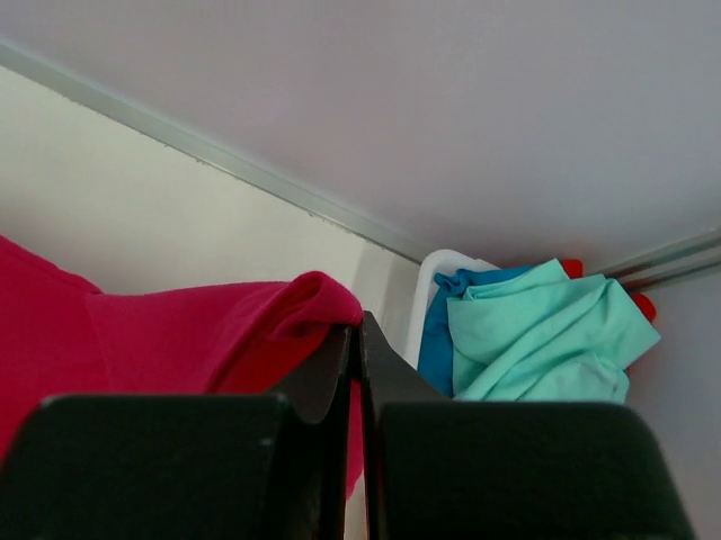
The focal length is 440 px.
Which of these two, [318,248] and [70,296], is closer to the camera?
[70,296]

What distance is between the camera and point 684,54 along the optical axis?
0.955 ft

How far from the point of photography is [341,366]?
0.320 feet

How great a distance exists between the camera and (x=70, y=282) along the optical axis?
33.1 centimetres

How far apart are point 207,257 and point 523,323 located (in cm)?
31.4

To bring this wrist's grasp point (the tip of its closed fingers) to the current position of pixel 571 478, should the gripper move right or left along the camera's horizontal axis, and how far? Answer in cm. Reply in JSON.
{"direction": "right", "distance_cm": 1.7}

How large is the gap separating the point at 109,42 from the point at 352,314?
40.1 cm

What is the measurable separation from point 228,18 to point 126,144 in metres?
0.173

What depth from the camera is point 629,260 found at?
50.2cm

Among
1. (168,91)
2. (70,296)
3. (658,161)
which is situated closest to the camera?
(70,296)

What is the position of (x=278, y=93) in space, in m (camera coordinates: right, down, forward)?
(-0.076, -0.160, 0.399)

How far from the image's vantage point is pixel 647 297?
498 mm

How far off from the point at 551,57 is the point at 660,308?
321mm

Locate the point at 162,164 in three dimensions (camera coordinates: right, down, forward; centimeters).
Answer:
(-20.1, -10.6, 44.2)

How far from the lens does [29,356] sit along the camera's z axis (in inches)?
12.57

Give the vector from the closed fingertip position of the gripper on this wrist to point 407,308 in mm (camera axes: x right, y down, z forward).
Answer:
(56, 28, 368)

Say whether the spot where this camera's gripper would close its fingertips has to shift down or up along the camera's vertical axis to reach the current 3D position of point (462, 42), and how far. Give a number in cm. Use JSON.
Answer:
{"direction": "up", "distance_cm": 18.3}

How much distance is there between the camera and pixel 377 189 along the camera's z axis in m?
0.491

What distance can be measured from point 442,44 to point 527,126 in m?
0.104

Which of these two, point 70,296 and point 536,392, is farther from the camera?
point 536,392

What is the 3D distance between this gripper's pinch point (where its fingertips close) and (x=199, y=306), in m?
0.095

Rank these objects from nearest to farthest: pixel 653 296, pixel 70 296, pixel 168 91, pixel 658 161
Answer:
pixel 70 296 < pixel 658 161 < pixel 168 91 < pixel 653 296

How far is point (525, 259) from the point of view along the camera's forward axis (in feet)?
1.818

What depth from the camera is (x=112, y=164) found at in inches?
16.53

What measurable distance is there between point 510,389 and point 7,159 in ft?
1.633

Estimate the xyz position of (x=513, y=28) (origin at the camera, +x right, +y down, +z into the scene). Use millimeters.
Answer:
(104, -166, 301)
